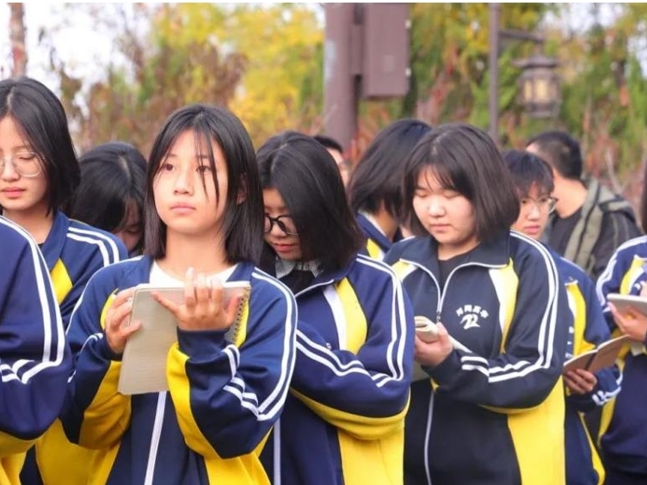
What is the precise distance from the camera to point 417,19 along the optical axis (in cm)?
2075

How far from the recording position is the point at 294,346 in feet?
11.9

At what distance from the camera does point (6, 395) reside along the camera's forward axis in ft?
10.5

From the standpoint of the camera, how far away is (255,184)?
12.3ft

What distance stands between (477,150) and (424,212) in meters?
0.29

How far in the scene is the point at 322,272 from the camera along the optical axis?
4289mm

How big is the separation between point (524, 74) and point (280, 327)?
519 inches

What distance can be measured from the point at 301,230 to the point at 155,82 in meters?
7.75

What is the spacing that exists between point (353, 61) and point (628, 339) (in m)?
3.43

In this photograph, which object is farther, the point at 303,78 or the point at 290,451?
the point at 303,78

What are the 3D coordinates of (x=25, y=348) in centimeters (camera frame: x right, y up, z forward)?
(-68, -24, 330)

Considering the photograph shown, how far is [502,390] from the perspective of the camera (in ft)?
15.6

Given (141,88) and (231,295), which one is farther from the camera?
(141,88)

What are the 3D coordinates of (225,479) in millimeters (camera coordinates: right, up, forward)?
(-238, -577, 3511)

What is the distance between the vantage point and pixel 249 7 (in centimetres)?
2492

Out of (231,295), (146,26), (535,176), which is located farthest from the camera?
(146,26)

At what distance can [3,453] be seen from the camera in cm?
331

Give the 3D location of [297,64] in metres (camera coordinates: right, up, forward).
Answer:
(-0.45, 3.06, 24.86)

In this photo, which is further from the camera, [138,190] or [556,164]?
[556,164]

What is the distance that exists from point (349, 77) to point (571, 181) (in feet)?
5.72

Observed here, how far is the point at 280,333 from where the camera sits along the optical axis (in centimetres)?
360

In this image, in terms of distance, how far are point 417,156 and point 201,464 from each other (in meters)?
1.88

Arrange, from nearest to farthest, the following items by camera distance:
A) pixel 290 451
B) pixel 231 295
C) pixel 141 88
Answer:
1. pixel 231 295
2. pixel 290 451
3. pixel 141 88
